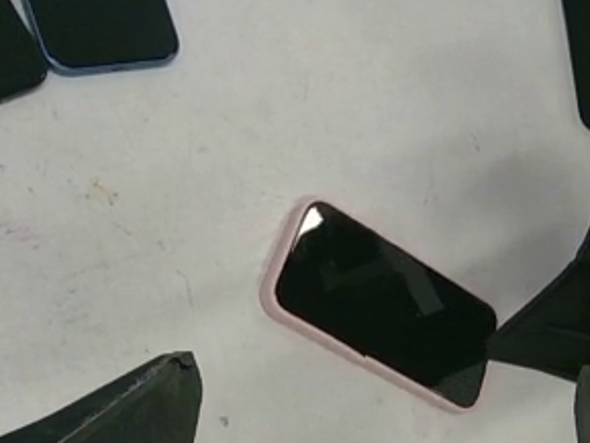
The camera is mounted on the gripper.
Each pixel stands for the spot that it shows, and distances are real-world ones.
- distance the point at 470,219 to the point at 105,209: 9.2 inches
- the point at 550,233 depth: 21.6 inches
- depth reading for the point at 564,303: 14.5 inches
